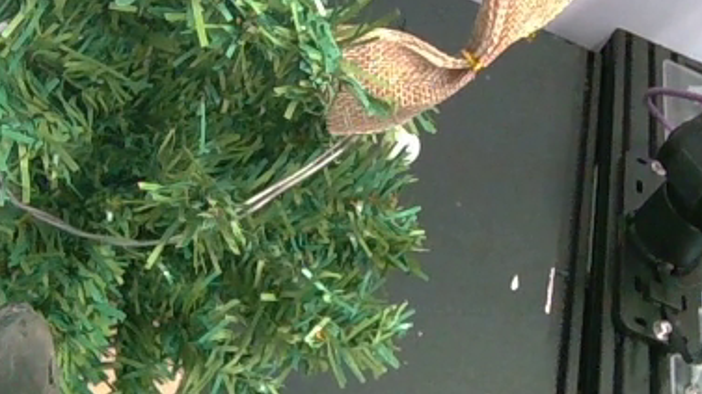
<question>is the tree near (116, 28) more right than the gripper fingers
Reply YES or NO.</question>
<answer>NO.</answer>
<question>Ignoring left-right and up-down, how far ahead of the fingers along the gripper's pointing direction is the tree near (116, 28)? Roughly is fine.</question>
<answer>5 in.</answer>
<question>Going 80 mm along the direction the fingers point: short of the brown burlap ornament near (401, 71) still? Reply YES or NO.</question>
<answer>YES.</answer>
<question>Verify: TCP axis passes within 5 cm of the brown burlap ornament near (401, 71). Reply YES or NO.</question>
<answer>YES.</answer>
